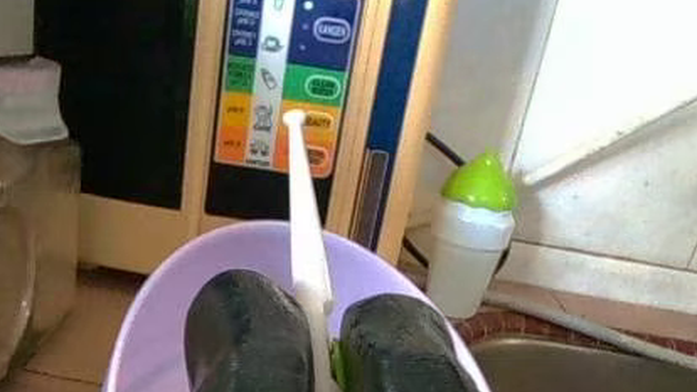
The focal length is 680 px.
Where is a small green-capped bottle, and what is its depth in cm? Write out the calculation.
Location: (472, 229)
Edges: (433, 225), (508, 244)
Size in the image = √((508 − 433)² + (244 − 225)²) = 77 px
True size ≈ 5.1 cm
Distance = focal length × true size ÷ size in the image = 680 × 5.1 ÷ 77 = 45.0 cm
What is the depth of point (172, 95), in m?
0.369
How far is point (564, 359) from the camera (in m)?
0.481
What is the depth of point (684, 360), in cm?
47.5
